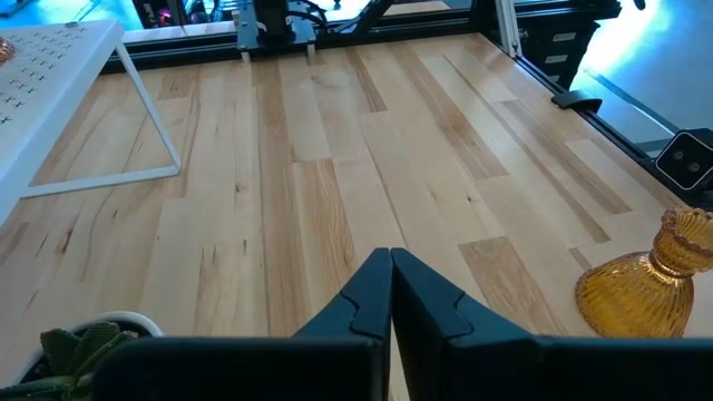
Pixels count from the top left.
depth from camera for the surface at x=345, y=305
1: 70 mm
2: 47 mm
1: 70 mm
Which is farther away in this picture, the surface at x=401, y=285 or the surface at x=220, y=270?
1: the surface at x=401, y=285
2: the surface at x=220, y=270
2: the surface at x=220, y=270
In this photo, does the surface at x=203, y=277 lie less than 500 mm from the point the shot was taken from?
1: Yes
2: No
1: Yes
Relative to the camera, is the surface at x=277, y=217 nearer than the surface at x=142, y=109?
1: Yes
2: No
1: Yes
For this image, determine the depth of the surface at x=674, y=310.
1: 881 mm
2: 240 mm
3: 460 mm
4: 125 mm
2: 240 mm
